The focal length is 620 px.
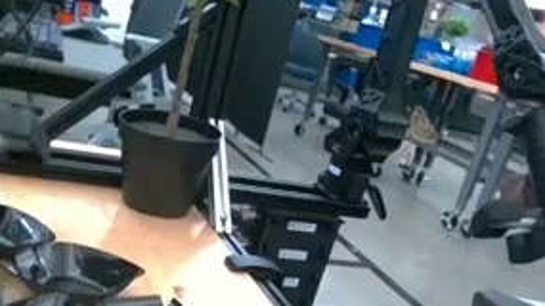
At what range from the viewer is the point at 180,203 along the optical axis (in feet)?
2.321

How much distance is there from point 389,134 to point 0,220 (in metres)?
0.558

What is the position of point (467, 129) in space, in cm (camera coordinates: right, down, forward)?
(124.6, -14.5, 410.0)

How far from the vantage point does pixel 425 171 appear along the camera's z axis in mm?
4218

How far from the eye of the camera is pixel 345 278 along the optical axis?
2.459 m

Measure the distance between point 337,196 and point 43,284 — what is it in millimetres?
551

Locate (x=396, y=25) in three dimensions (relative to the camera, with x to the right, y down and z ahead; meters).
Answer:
(0.157, -0.160, 0.819)

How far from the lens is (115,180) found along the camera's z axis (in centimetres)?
74.3

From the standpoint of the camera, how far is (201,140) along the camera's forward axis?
0.715 metres

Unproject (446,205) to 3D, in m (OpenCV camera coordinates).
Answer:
(1.059, 0.329, 3.858)

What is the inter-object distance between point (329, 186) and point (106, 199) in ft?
1.164

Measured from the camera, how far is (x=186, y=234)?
0.671m

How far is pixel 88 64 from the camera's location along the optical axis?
115.6cm

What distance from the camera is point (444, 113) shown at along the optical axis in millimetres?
3902

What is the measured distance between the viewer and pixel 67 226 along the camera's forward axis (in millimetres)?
597
